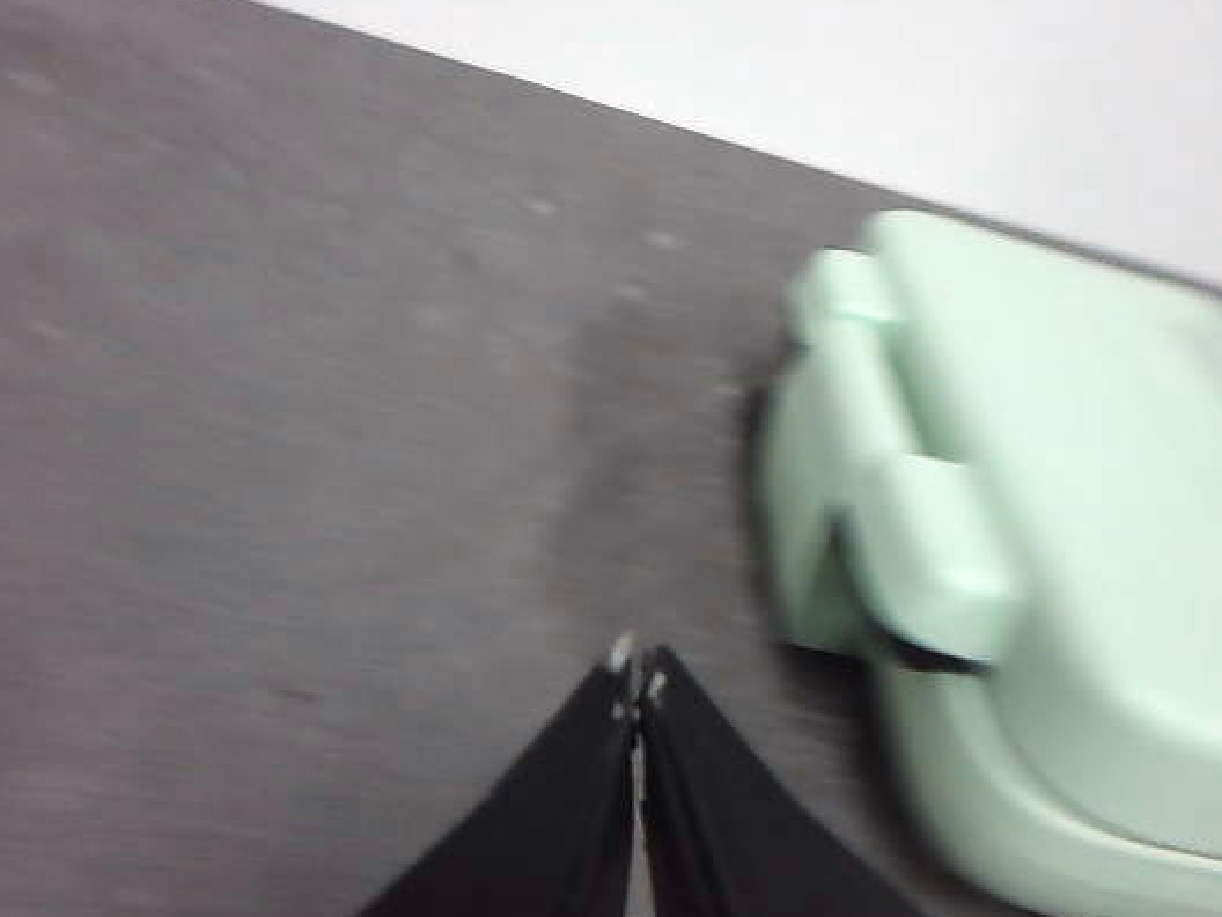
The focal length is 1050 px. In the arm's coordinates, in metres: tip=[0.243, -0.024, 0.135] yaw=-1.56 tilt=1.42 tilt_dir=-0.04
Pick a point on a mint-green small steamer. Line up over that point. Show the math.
Mint-green small steamer: at (1049, 494)
Going straight down, the gripper lands: below the picture
Error right in the picture ≈ 0.108 m
Error up in the picture ≈ 0.118 m
Picture right, in the arm's axes = (cos(yaw), sin(yaw)) = (cos(-1.56), sin(-1.56)) = (0.011, -1.000)
Picture up, in the arm's axes = (-sin(yaw), cos(yaw)) = (1.000, 0.011)
Move = error right × picture right + error up × picture up = 0.108 × (0.011, -1.000) + 0.118 × (1.000, 0.011) = (0.119, -0.107) m
Target = tip + move = (0.243, -0.024) + (0.119, -0.107) = (0.362, -0.131) m
Length of the move = √(0.119² + (-0.107)²) = 0.160 m
Already lined up (within 0.02 m)? 0.160 ≥ 0.02, so no
